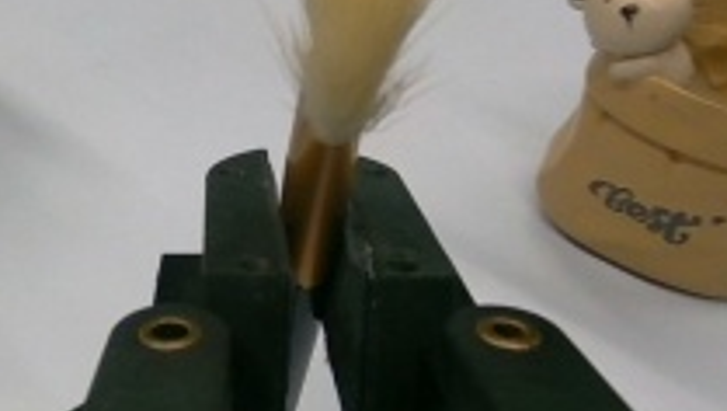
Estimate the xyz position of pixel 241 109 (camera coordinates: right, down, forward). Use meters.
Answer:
(-0.057, -0.044, 0.346)

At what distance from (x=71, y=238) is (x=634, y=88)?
205mm

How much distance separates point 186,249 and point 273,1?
18.7 cm

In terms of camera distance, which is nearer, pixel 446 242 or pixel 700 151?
pixel 700 151

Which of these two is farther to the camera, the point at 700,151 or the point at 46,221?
the point at 46,221

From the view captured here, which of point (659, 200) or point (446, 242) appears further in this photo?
point (446, 242)

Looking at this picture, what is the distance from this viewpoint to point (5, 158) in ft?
1.043

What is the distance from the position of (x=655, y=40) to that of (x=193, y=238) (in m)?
0.169

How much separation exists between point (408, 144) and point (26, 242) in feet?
0.537

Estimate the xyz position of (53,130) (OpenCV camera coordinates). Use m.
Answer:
(-0.143, -0.035, 0.332)

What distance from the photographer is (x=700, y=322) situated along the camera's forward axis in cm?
27.0

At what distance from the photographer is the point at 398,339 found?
7.7 centimetres

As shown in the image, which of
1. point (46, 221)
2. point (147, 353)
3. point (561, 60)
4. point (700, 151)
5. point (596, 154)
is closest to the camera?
point (147, 353)

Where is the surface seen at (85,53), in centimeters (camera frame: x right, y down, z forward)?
(-14.6, -8.0, 37.7)

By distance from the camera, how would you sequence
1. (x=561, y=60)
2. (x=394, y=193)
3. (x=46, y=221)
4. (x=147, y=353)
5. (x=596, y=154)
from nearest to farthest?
(x=147, y=353), (x=394, y=193), (x=596, y=154), (x=46, y=221), (x=561, y=60)

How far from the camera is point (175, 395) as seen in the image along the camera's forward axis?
0.061m

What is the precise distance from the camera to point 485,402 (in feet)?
0.210

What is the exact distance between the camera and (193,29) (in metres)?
0.394

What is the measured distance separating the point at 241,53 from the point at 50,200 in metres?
0.129

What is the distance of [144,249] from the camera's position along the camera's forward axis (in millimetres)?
282

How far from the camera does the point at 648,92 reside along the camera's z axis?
23.6cm

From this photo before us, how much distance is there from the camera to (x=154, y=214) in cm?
29.7
